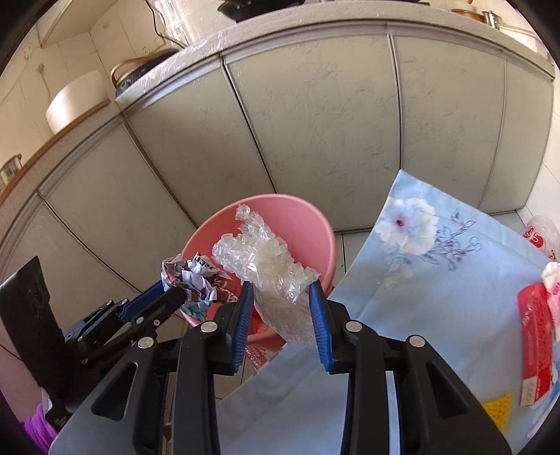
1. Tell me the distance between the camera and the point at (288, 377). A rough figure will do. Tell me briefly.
Its depth is about 161 millimeters.
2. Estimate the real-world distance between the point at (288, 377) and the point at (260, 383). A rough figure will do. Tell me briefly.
My estimate is 26 millimeters.
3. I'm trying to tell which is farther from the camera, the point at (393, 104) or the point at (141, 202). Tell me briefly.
The point at (141, 202) is further away.
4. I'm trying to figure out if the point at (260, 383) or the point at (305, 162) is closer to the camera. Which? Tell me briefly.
That would be the point at (260, 383).
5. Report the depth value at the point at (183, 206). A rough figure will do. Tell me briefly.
Close to 772 millimeters.
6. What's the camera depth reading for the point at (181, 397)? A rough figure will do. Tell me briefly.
Around 43 millimeters.
